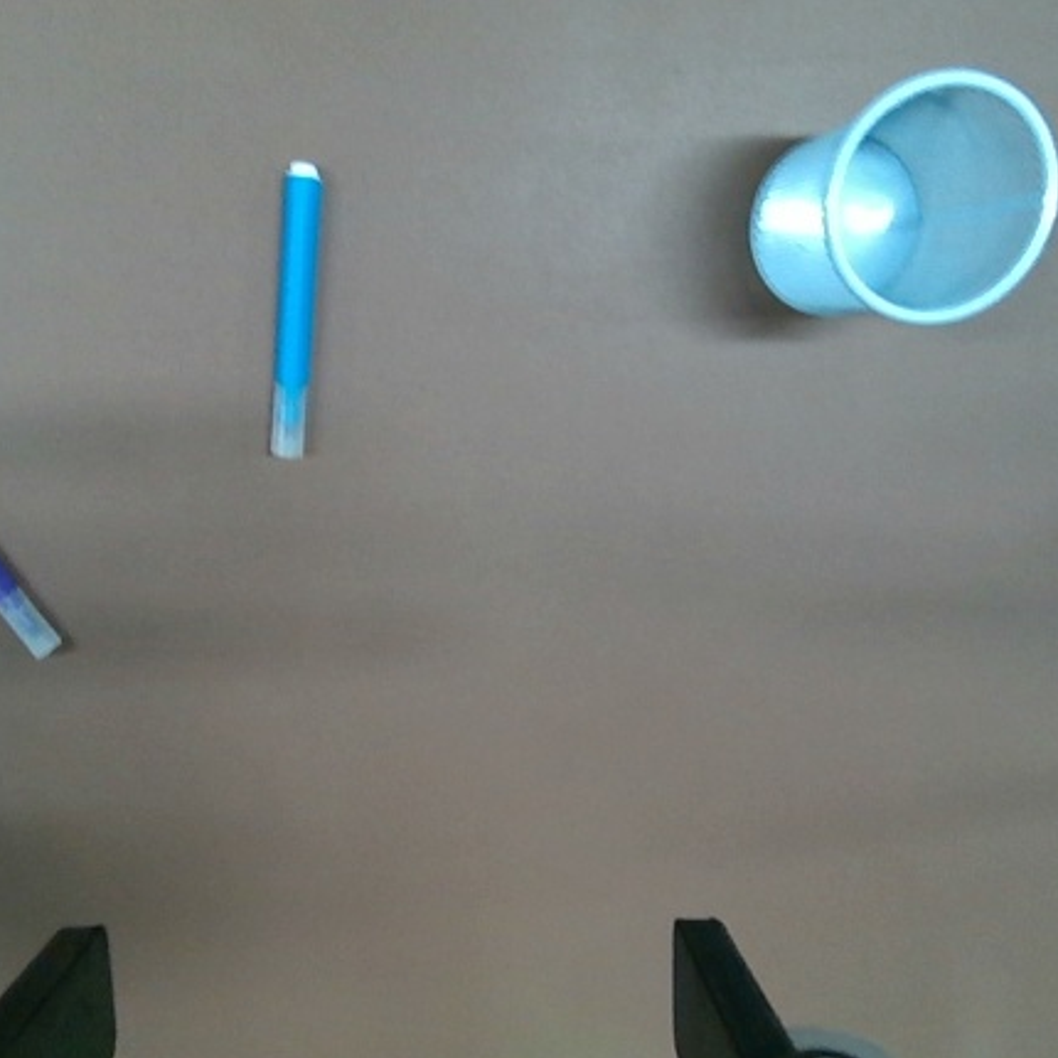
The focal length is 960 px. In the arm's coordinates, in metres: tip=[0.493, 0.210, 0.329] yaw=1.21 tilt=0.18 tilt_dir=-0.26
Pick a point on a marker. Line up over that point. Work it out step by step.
Marker: pixel (294, 306)
Going straight down, the gripper lands at: (415, 521)
Gap right in the image ≈ -0.053 m
Gap up in the image ≈ 0.106 m
Image right, in the arm's axes = (cos(yaw), sin(yaw)) = (cos(1.21), sin(1.21)) = (0.353, 0.936)
Image up, in the arm's axes = (-sin(yaw), cos(yaw)) = (-0.936, 0.353)
Move = gap right × image right + gap up × image up = -0.053 × (0.353, 0.936) + 0.106 × (-0.936, 0.353) = (-0.118, -0.012) m
New position = tip + move = (0.493, 0.210) + (-0.118, -0.012) = (0.375, 0.198) m
Distance to move = √((-0.118)² + (-0.012)²) = 0.119 m
Lined up before moving (within 0.02 m)? 0.119 ≥ 0.02, so no
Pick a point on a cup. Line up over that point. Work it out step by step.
Cup: pixel (906, 195)
Going straight down, the gripper lands at: (415, 521)
Gap right in the image ≈ 0.233 m
Gap up in the image ≈ 0.153 m
Image right, in the arm's axes = (cos(yaw), sin(yaw)) = (cos(1.21), sin(1.21)) = (0.353, 0.936)
Image up, in the arm's axes = (-sin(yaw), cos(yaw)) = (-0.936, 0.353)
Move = gap right × image right + gap up × image up = 0.233 × (0.353, 0.936) + 0.153 × (-0.936, 0.353) = (-0.061, 0.272) m
New position = tip + move = (0.493, 0.210) + (-0.061, 0.272) = (0.432, 0.482) m
Distance to move = √((-0.061)² + 0.272²) = 0.279 m
Lined up before moving (within 0.02 m)? 0.279 ≥ 0.02, so no
